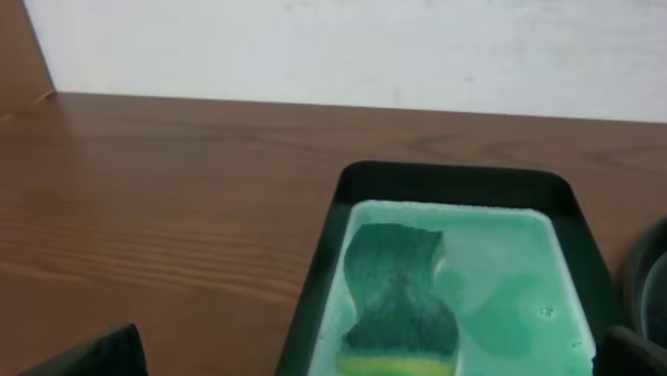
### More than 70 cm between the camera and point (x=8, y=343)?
No

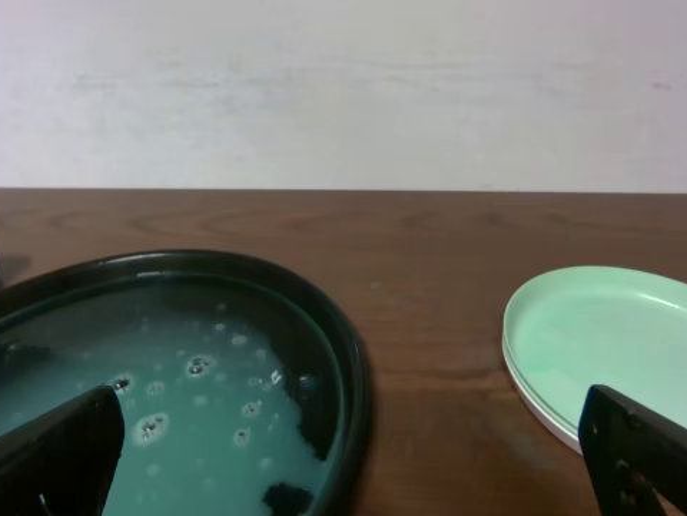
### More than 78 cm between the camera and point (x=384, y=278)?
No

